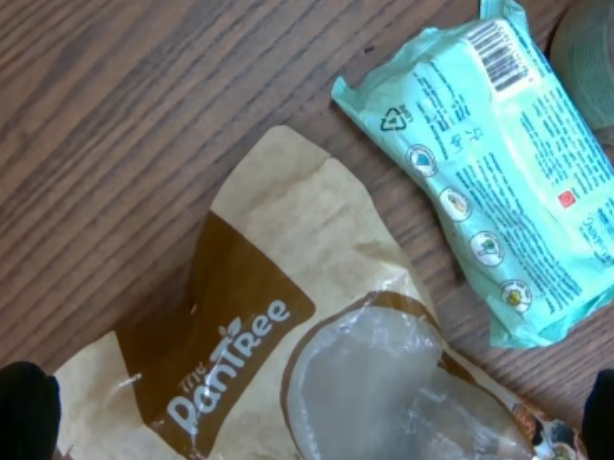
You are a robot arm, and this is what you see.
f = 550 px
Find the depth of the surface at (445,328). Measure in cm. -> ~23.2 centimeters.
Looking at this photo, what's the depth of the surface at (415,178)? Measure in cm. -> ~19.5 centimeters.
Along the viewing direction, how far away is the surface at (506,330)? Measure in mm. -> ~198 millimeters.
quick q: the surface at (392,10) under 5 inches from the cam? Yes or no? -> No.
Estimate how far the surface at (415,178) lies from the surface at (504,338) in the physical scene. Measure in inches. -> ~2.7 inches.
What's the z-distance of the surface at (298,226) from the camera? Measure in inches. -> ~7.8 inches.
